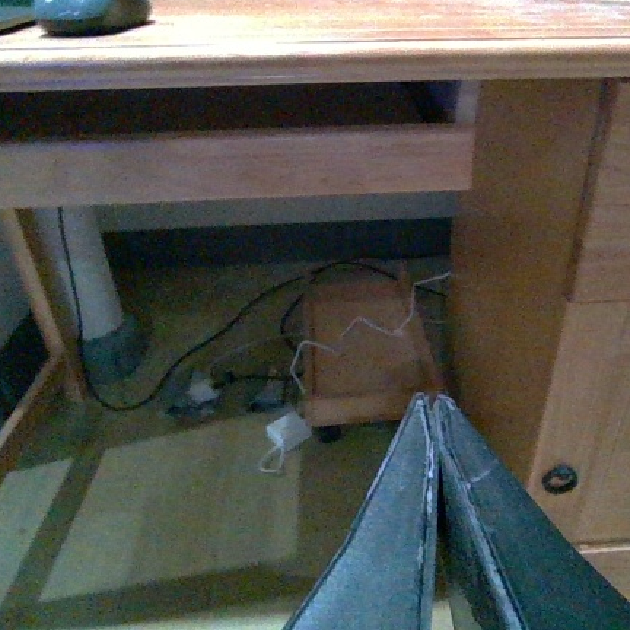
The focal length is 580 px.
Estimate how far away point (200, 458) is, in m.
1.03
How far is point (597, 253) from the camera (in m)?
0.49
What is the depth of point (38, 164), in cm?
38.5
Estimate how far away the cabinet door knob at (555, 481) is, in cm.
68.2
